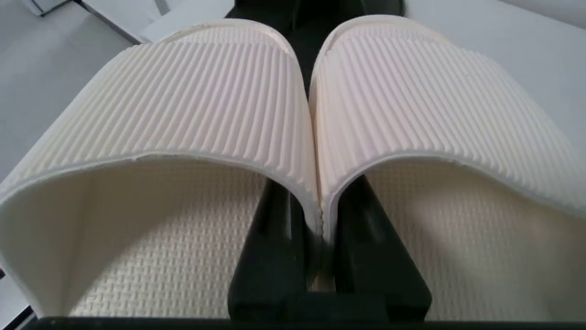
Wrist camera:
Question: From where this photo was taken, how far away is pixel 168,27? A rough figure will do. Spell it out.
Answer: three hundred seventy-eight millimetres

